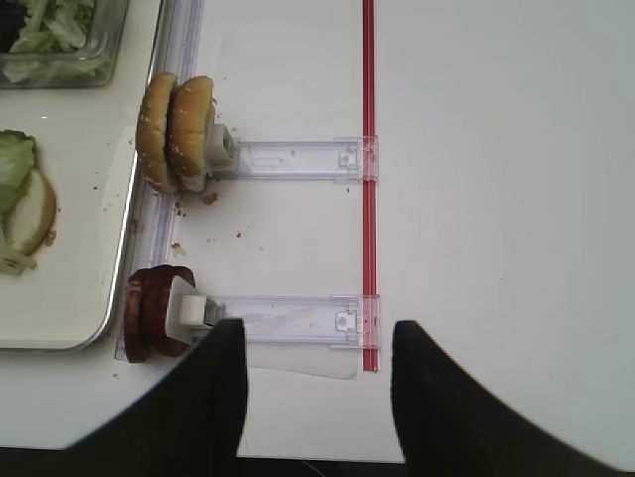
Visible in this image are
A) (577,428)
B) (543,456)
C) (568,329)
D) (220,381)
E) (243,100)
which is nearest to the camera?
(543,456)

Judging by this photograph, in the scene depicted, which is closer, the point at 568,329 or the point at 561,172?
the point at 568,329

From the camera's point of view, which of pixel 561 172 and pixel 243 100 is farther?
pixel 243 100

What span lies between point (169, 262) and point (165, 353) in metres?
0.084

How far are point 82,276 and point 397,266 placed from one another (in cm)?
24.2

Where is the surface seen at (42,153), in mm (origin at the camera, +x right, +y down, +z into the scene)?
(-236, -59, 416)

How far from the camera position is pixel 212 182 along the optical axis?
401 millimetres

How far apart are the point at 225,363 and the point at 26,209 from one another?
35.6 cm

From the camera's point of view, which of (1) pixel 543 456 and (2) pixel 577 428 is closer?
(1) pixel 543 456

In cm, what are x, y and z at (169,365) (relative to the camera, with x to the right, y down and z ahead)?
(-10.9, 10.2, 35.1)

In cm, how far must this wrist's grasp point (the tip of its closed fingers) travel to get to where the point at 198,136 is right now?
23.3

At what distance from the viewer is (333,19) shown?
45.2 centimetres

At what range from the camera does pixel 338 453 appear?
32.6 cm

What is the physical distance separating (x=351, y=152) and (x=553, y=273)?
0.180m

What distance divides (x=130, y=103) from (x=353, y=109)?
7.73 inches

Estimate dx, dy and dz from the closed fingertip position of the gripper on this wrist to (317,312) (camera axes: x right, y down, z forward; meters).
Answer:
(-0.002, 0.033, 0.239)

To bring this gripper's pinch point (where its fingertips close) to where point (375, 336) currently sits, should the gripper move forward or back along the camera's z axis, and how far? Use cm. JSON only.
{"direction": "forward", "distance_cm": 23.0}

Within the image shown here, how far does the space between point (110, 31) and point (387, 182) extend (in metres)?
0.280

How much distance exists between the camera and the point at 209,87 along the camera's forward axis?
33.6cm

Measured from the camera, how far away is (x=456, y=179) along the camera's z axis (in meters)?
0.390

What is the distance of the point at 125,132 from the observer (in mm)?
419

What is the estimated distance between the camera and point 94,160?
411 mm

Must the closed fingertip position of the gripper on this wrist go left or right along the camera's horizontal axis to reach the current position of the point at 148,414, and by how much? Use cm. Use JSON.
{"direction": "left", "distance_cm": 2.7}

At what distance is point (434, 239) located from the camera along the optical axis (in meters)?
0.374

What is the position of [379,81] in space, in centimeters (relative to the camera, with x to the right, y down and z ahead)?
(5.2, -12.4, 42.5)

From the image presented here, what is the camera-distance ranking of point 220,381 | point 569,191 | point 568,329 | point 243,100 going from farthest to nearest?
point 243,100
point 569,191
point 568,329
point 220,381

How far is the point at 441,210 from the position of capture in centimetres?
38.2
